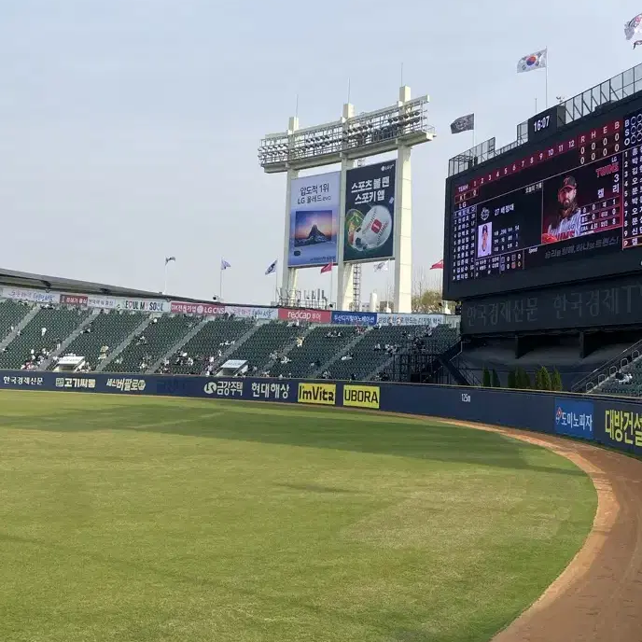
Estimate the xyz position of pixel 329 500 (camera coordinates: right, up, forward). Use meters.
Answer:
(0.14, -2.83, 12.42)

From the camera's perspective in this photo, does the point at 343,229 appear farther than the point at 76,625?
Yes

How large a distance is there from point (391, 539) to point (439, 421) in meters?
24.4

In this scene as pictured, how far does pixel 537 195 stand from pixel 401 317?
25677 mm

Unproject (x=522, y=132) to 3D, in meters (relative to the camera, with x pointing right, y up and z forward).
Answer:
(8.93, 8.35, 33.98)

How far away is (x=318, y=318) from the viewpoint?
204 ft

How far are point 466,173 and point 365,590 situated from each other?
105 ft

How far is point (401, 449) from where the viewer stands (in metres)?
21.0

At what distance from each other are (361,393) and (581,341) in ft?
43.8

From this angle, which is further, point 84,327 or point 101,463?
point 84,327

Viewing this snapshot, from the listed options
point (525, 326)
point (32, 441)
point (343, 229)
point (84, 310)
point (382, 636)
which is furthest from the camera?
point (84, 310)

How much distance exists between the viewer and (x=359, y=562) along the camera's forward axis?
27.8ft

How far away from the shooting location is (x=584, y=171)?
2927 centimetres

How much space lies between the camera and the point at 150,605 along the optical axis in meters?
6.87

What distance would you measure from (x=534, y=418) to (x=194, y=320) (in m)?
42.0

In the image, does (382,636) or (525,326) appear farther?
(525,326)

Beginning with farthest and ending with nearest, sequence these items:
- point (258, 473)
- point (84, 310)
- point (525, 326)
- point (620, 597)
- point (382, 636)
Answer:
point (84, 310) > point (525, 326) > point (258, 473) > point (620, 597) > point (382, 636)

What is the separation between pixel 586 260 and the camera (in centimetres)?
2932

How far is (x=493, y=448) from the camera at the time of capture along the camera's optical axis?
22030 mm

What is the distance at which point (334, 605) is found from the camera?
6.97 metres

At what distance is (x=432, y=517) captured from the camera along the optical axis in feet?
36.7

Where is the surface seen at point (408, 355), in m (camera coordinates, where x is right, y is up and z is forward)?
(5.38, -2.15, 47.96)

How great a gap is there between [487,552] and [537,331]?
25.9 meters
